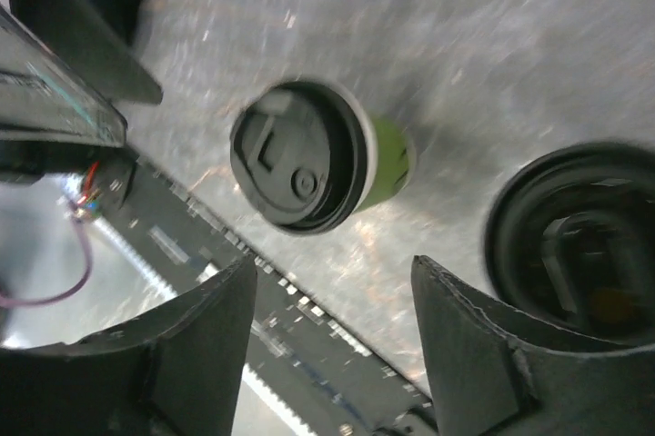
What's the actual width across the lid near (297,150)? Tell me briefly.

Something like 80 mm.

